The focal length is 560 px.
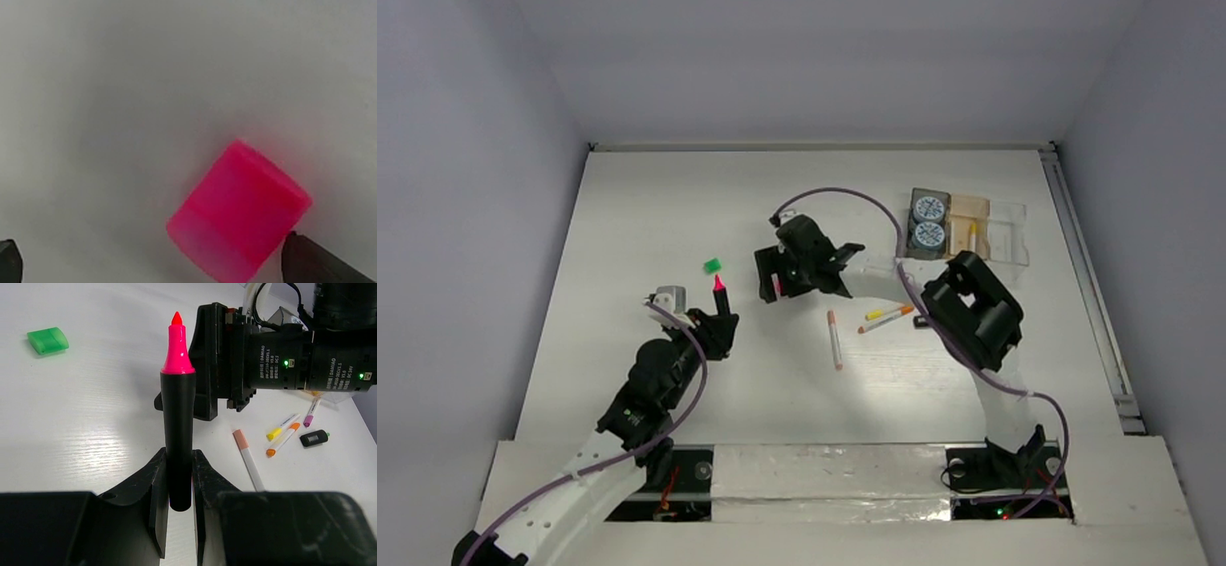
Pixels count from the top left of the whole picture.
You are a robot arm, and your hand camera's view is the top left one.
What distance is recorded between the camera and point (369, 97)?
140mm

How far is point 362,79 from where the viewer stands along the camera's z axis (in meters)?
0.14

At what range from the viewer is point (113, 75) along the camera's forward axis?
0.16 m

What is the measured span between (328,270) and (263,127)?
47 mm

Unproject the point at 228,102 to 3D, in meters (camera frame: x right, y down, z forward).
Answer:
(0.011, -0.010, 0.150)

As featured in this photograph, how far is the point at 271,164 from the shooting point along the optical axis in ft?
0.48

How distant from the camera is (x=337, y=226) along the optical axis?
0.15 m

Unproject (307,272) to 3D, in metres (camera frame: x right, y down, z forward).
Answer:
(0.027, 0.030, 0.126)

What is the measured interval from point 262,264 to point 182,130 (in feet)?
0.14

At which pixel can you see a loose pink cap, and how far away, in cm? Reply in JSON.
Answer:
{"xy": [238, 214], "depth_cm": 14.3}

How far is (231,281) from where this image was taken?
147mm

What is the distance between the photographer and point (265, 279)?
0.15 metres

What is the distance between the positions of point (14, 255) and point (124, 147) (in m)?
0.04

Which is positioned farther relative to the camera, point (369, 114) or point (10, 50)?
point (10, 50)

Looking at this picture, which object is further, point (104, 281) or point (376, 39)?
point (104, 281)

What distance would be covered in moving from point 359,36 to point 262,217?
0.05 meters

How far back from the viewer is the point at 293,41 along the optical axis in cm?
14.4
